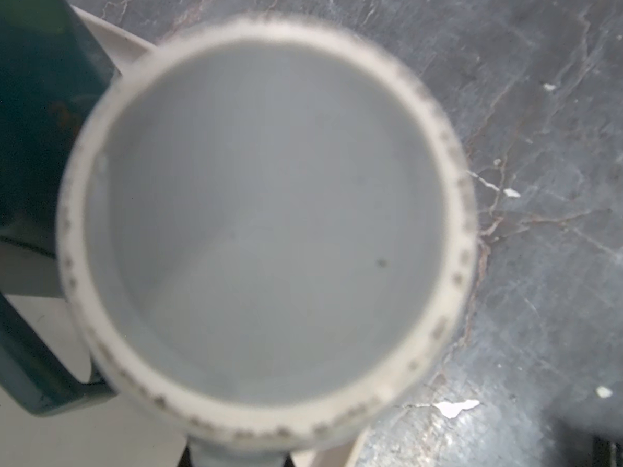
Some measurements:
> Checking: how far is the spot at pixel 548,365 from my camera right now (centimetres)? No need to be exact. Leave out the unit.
16
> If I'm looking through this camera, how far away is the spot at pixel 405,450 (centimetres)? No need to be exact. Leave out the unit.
14
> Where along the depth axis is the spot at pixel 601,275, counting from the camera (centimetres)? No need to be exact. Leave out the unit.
17
